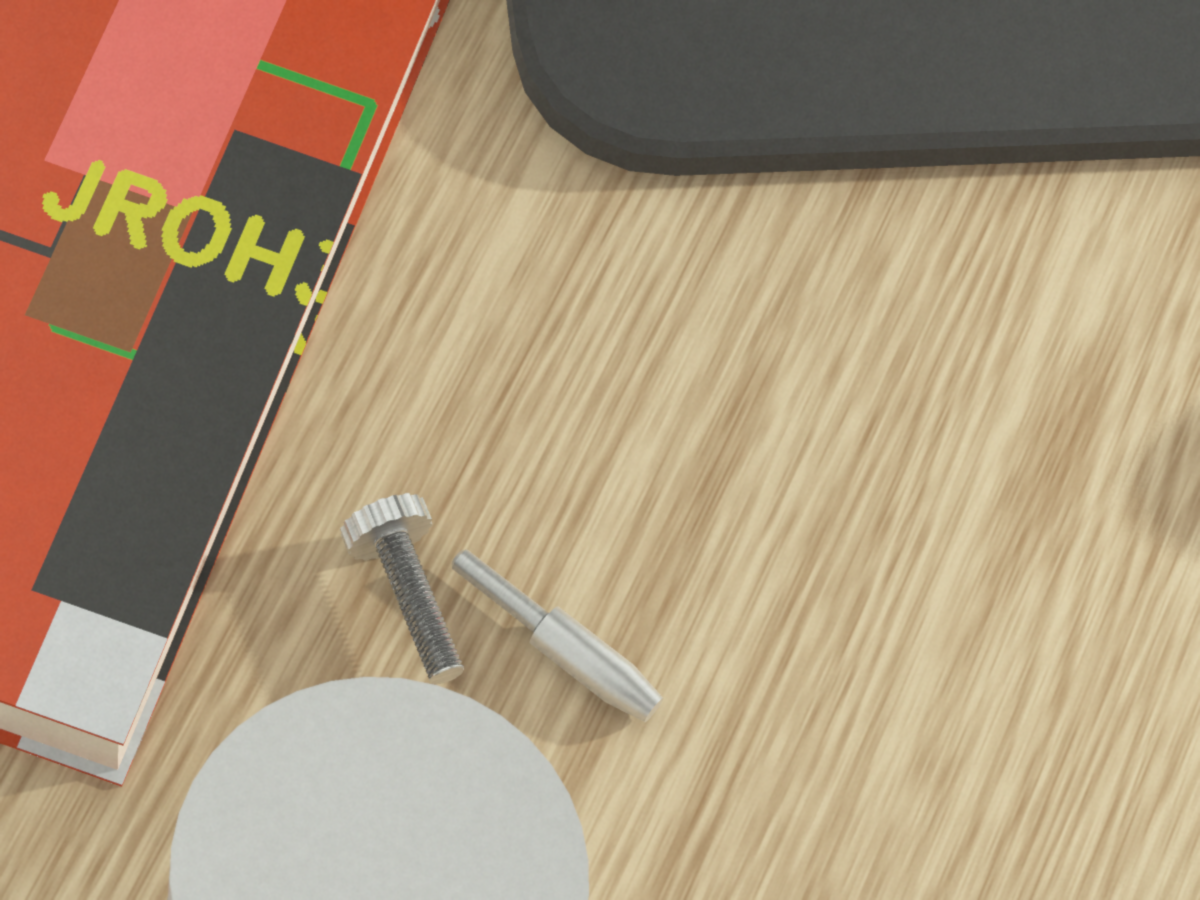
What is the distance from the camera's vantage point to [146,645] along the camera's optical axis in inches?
22.86

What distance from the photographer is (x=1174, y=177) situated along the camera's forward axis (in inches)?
26.10

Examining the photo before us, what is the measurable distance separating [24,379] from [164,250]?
0.032m

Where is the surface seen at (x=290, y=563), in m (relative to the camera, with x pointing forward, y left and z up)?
(0.610, 0.050, -0.018)

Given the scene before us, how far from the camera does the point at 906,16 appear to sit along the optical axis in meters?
0.659

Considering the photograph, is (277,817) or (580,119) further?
(580,119)

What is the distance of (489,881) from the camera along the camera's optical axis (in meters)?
0.271

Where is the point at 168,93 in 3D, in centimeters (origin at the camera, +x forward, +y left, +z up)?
(62.4, 7.1, 5.9)

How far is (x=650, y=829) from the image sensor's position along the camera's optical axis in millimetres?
597

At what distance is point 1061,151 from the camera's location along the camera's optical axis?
0.656m

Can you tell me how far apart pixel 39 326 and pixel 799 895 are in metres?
0.150

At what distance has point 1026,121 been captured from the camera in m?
0.652

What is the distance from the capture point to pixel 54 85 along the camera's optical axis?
62.2 centimetres

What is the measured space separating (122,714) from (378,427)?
0.242ft

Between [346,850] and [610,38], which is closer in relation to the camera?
[346,850]

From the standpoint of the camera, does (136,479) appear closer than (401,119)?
Yes

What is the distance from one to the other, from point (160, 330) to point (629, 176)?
92 mm
